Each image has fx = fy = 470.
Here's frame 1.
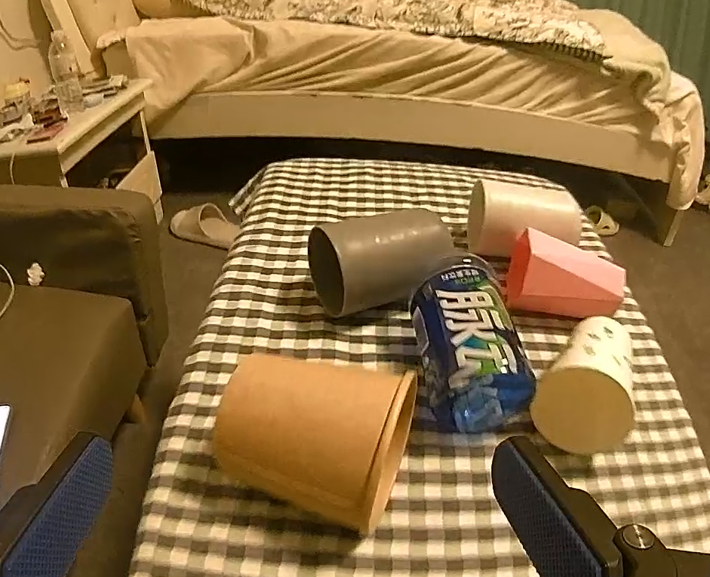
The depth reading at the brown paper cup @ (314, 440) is 204 millimeters.
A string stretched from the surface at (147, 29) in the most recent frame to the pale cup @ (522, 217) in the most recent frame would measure 1317 millimeters.
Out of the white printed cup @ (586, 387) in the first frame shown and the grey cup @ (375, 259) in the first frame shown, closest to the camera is the white printed cup.
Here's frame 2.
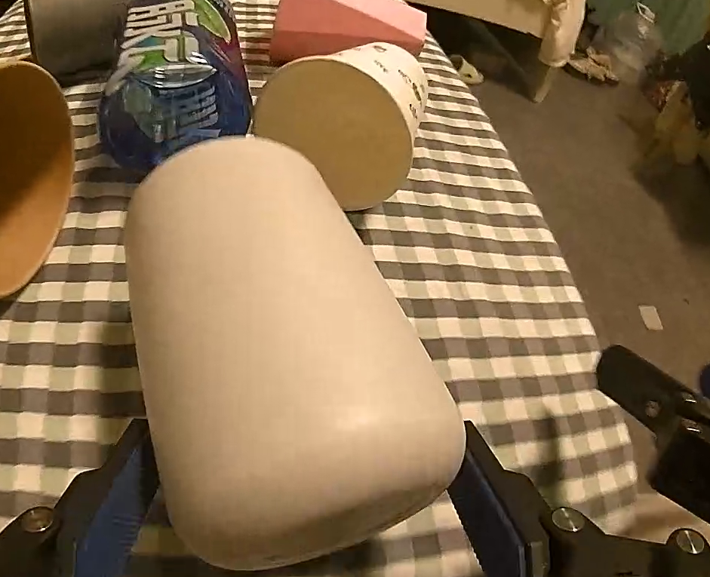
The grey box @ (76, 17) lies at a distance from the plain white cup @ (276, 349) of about 248 millimeters.
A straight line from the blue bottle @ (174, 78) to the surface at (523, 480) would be 173 millimeters long.
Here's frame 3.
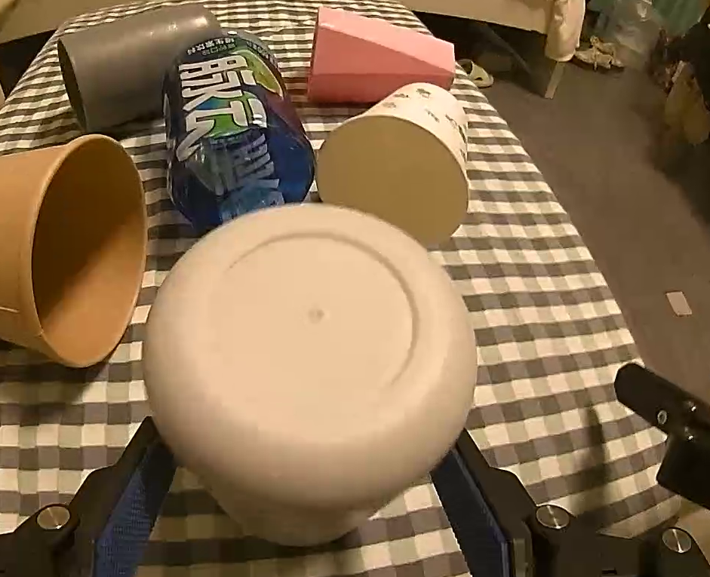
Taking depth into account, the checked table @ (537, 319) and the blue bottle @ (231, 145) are 165 millimeters apart.
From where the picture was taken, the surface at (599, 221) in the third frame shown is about 1112 millimeters away.
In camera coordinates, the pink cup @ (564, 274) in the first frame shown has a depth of 344 millimeters.
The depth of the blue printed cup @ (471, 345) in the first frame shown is 265 millimeters.
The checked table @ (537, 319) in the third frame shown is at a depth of 222 millimeters.
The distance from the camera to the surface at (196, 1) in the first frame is 1266 millimeters.
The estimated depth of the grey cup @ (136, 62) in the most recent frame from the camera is 233 millimeters.
